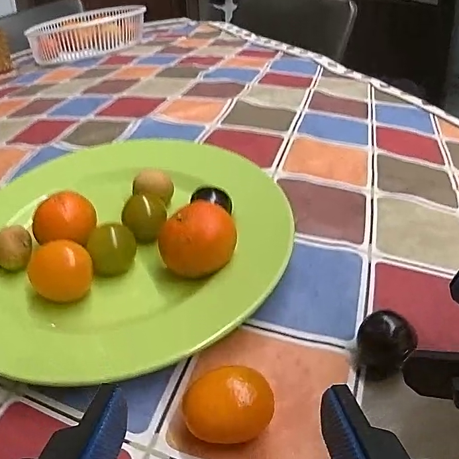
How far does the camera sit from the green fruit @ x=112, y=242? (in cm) 21.1
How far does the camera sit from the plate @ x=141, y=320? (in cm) 19.3
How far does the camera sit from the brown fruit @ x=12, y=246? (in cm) 21.4
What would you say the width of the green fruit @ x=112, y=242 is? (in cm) 2.6
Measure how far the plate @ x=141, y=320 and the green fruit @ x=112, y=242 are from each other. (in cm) 4.8
